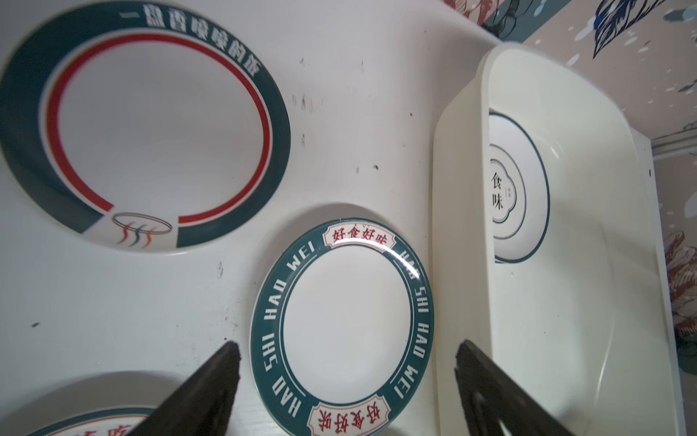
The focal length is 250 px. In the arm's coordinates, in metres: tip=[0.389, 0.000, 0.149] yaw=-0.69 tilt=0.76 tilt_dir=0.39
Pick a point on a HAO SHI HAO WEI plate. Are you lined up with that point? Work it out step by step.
HAO SHI HAO WEI plate: pixel (342, 324)
Going straight down, the gripper lands at: (282, 304)
Error right in the image ≈ 0.060 m
Error up in the image ≈ -0.022 m
Image right, in the arm's axes = (cos(yaw), sin(yaw)) = (cos(-0.69), sin(-0.69)) = (0.771, -0.637)
Image up, in the arm's axes = (-sin(yaw), cos(yaw)) = (0.637, 0.771)
Move = error right · image right + error up · image up = 0.060 · (0.771, -0.637) + (-0.022) · (0.637, 0.771) = (0.032, -0.055) m
New position = tip + move = (0.389, 0.000) + (0.032, -0.055) = (0.421, -0.055) m
Length of the move = √(0.032² + (-0.055)²) = 0.064 m
Lined up (within 0.02 m)? 0.064 ≥ 0.02, so no
